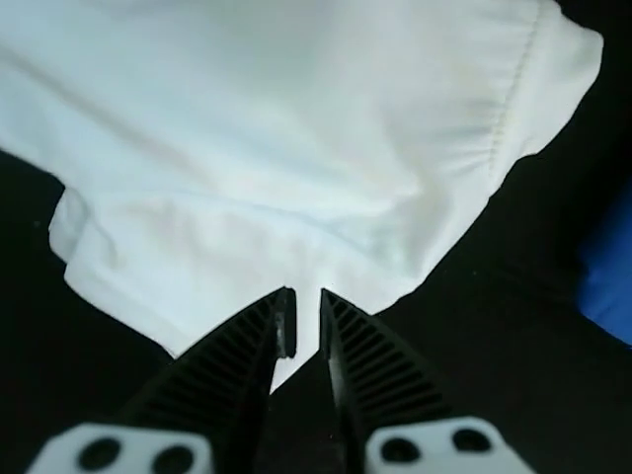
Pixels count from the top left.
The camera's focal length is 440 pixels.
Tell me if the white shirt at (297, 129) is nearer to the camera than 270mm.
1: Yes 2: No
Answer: 1
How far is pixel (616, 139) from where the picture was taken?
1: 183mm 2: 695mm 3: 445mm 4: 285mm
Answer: 1
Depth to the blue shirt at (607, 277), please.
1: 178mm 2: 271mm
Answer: 1
